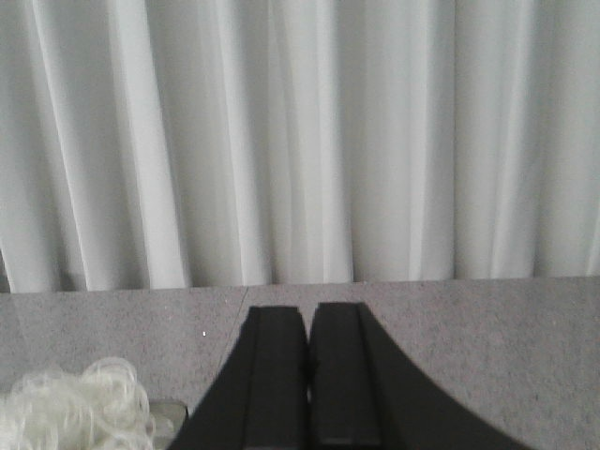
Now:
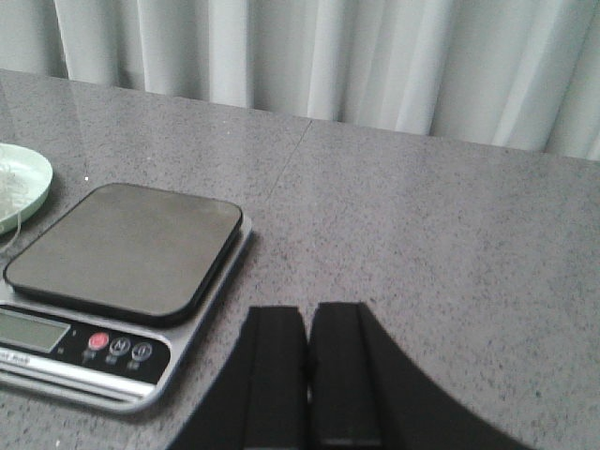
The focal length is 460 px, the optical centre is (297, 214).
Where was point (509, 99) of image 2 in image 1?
[411, 241]
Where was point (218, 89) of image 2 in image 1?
[157, 274]
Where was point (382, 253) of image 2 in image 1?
hidden
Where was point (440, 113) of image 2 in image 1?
[358, 261]
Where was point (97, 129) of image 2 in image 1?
[41, 342]
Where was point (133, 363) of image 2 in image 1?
out of view
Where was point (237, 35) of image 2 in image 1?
[168, 228]
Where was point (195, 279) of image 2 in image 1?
out of view
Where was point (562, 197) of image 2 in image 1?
[475, 321]
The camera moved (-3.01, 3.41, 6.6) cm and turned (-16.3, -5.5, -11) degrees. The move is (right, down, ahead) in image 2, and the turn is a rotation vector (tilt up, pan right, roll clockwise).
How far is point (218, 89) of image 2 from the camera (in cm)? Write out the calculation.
Same point in image 1: (157, 274)
Lens distortion: small
Corrected for the turn = (157, 274) rotated by (16.3, 5.5, 11) degrees = (207, 120)
Shift in y = 120 - 89 = 31 px
Pixels from centre = 120 - 214 = -94 px
Depth = (focal length × move down - pixels from centre × move ahead) / shift = (460 × 3.41 - (-94) × 6.6) / 31 = (1568.6 - (-620.4)) / 31 = 2189 / 31 = 70.6 cm
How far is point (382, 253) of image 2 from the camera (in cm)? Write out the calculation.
Same point in image 1: hidden, so can't triangulate
Depth by eye ≈ 42.3 cm
